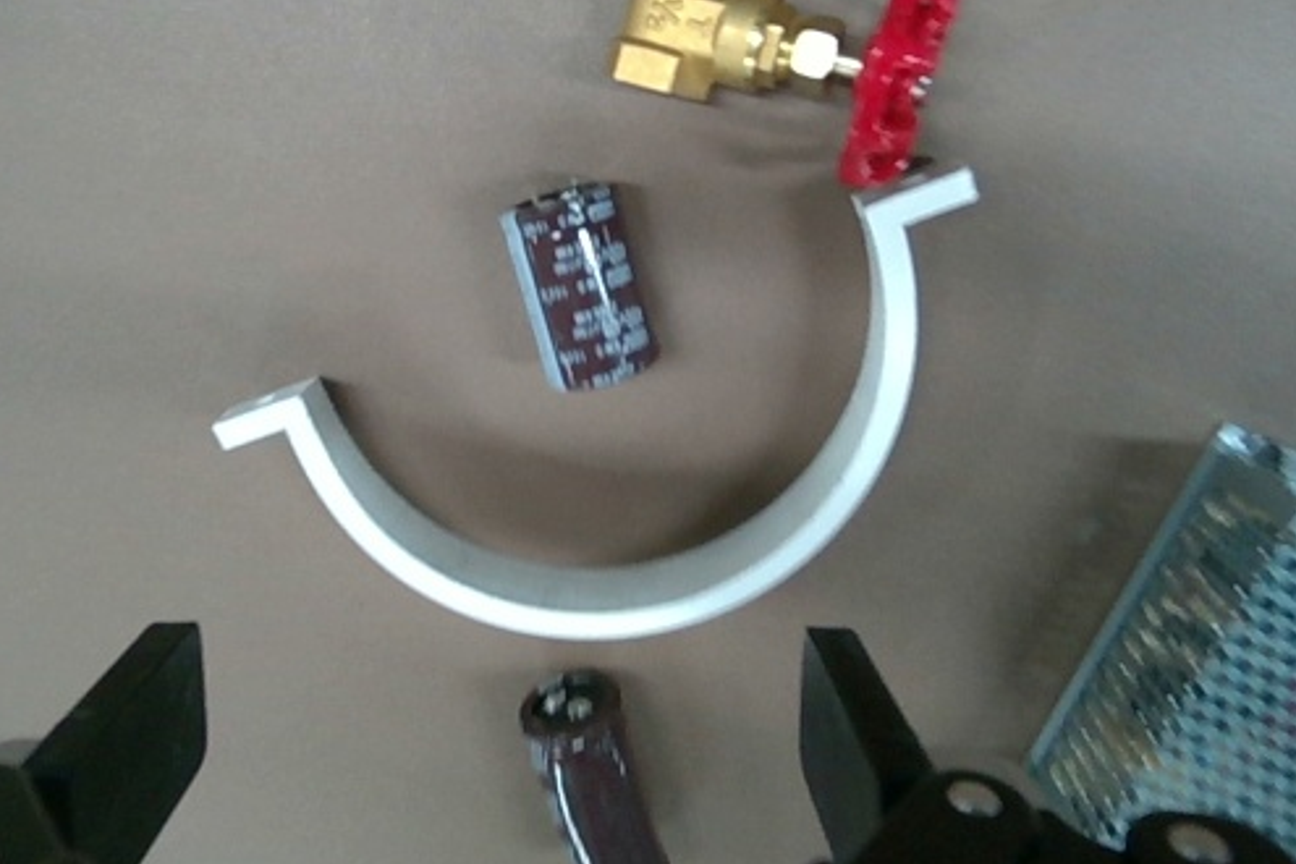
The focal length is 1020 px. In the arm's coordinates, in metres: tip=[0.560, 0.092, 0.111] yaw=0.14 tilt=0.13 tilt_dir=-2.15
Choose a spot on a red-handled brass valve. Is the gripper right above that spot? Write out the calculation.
Red-handled brass valve: at (765, 51)
Going straight down, the gripper lands at: (566, 442)
Offset right in the image: about 0.051 m
Offset up in the image: about 0.103 m
Image right, in the arm's axes = (cos(yaw), sin(yaw)) = (cos(0.14), sin(0.14)) = (0.990, 0.140)
Image up, in the arm's axes = (-sin(yaw), cos(yaw)) = (-0.140, 0.990)
Move = offset right * image right + offset up * image up = 0.051 * (0.990, 0.140) + 0.103 * (-0.140, 0.990) = (0.036, 0.109) m
Goal = tip + move = (0.560, 0.092) + (0.036, 0.109) = (0.596, 0.201) m
Length of the move = sqrt(0.036^2 + 0.109^2) = 0.115 m
Lined up (within 0.02 m)? 0.115 >= 0.02, so no
